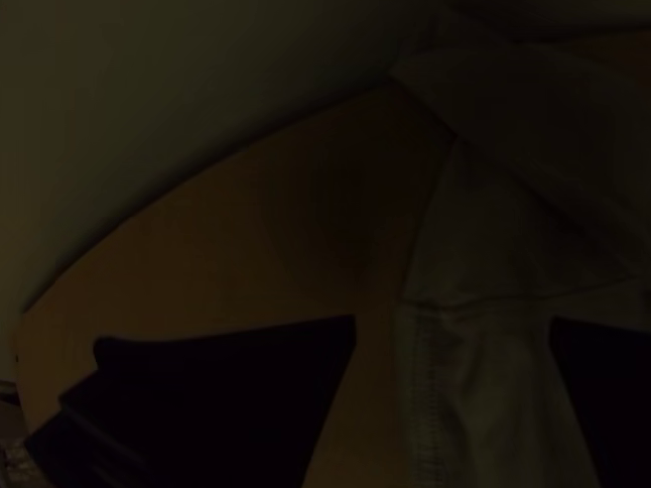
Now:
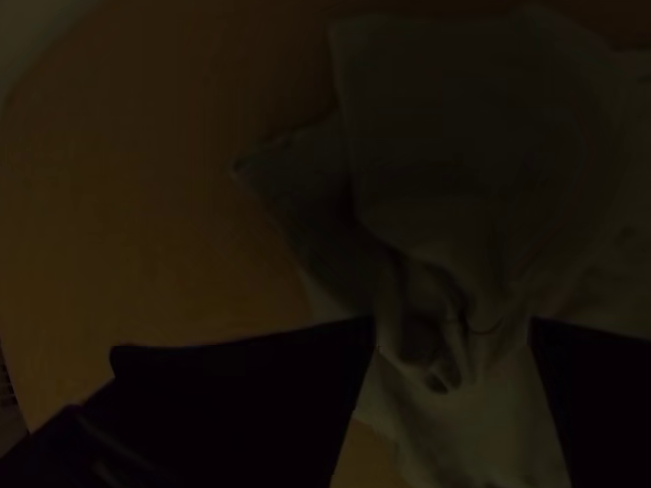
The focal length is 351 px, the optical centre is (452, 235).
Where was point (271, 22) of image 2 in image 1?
[354, 434]
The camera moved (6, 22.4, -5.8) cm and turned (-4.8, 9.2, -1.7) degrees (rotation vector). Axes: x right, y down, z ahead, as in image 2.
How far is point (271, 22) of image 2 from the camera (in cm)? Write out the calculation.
Match in image 1: (354, 434)
Lens distortion: too large to triangulate
Depth by eye ≈ 18.6 cm
